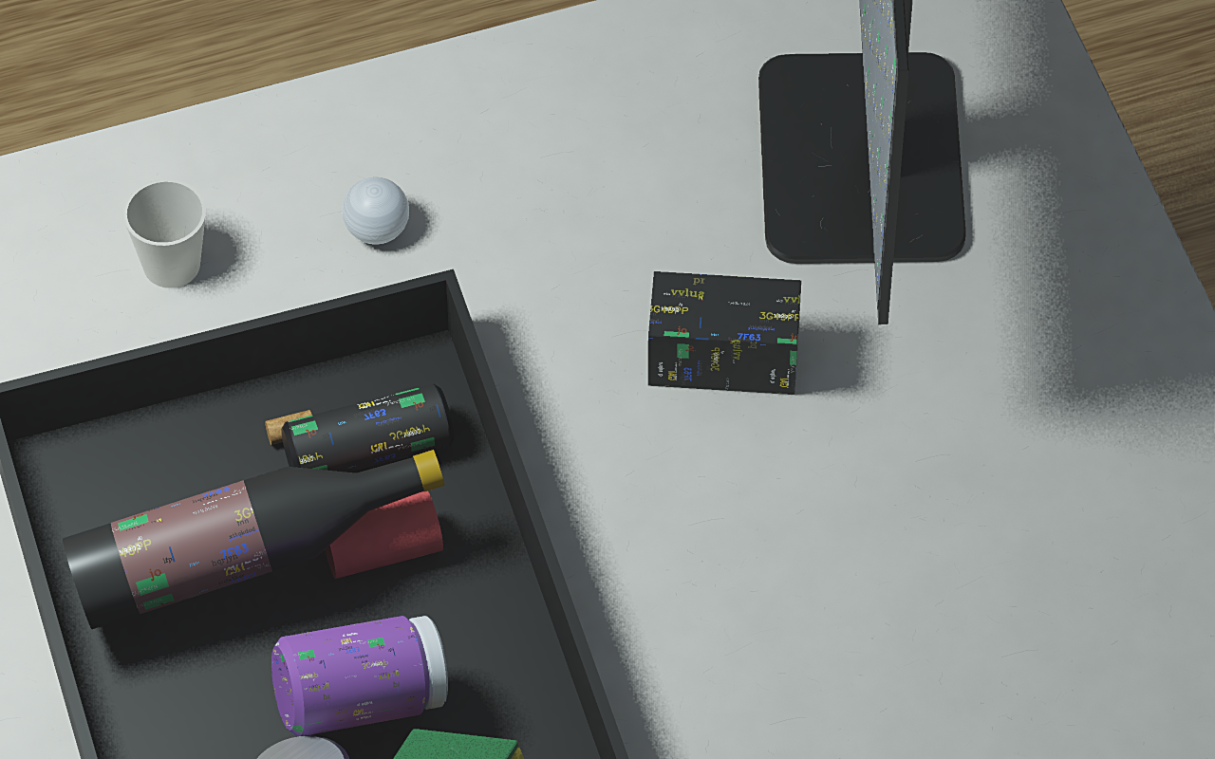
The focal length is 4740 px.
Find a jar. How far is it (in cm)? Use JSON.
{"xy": [359, 675], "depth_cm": 366.1}
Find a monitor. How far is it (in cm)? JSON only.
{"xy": [857, 153], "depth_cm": 405.9}
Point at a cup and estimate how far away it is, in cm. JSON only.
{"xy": [167, 231], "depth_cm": 400.5}
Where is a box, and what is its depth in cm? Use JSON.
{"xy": [723, 332], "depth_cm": 387.7}
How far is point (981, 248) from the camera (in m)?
4.015
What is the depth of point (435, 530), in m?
3.805
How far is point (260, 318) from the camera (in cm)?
388.5
